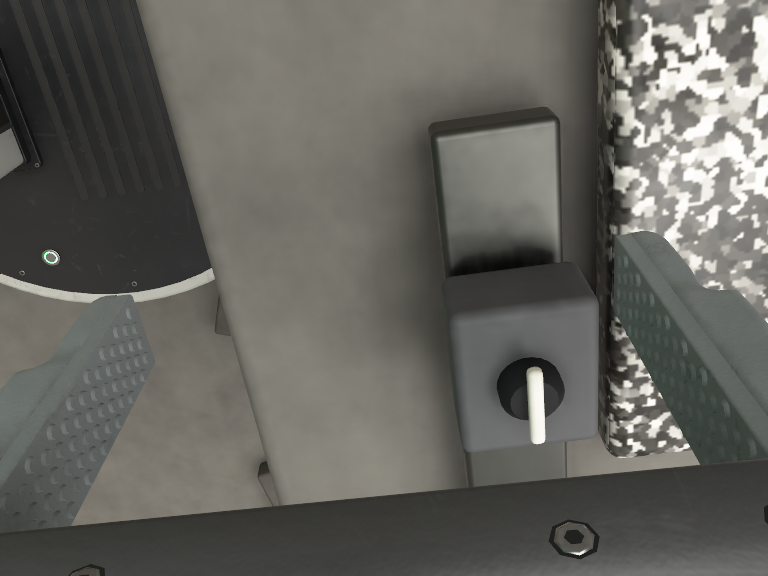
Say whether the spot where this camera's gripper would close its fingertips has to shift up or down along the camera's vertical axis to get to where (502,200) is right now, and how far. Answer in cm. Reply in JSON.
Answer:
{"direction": "up", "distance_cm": 3.5}

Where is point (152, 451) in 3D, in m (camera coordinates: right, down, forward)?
(-0.442, 0.312, 1.336)

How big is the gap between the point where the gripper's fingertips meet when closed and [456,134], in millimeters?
97

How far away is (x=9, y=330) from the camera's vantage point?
1.205 metres

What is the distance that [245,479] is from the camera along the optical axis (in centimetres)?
137.4

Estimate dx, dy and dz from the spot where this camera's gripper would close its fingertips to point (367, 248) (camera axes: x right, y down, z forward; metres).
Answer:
(-0.004, -0.019, 0.123)

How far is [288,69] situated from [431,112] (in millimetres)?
55

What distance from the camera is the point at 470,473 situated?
311 mm

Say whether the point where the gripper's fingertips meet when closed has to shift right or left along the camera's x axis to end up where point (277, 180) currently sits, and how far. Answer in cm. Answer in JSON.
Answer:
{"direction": "left", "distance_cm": 3.9}

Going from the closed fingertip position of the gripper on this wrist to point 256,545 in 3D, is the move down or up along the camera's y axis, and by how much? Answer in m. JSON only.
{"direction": "down", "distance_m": 0.024}

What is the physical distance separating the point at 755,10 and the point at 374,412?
8.58 inches

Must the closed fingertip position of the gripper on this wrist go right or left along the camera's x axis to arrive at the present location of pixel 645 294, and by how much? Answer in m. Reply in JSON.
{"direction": "right", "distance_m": 0.054}

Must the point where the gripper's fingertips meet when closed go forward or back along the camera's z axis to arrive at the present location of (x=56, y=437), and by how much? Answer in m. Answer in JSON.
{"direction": "back", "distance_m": 0.041}

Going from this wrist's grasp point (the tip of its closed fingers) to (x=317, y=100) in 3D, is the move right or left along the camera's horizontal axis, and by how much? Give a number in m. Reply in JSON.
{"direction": "left", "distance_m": 0.022}

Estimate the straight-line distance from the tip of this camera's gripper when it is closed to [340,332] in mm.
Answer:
144

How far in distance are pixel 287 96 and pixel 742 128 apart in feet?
0.525

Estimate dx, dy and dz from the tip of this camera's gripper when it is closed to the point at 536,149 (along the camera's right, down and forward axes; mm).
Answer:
(55, -51, 77)

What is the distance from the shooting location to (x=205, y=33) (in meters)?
0.248

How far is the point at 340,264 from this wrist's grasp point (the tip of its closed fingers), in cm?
12.8

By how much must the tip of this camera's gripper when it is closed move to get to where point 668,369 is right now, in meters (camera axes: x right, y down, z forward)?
(0.055, 0.012, -0.035)
